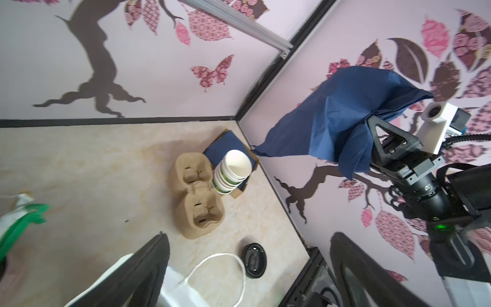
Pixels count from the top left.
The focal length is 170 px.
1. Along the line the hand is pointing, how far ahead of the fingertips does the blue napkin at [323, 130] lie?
20.7 centimeters.
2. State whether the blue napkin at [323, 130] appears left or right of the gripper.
Right.
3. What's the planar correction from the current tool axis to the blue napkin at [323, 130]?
13.0 centimeters to the right, 2.0 centimeters down.
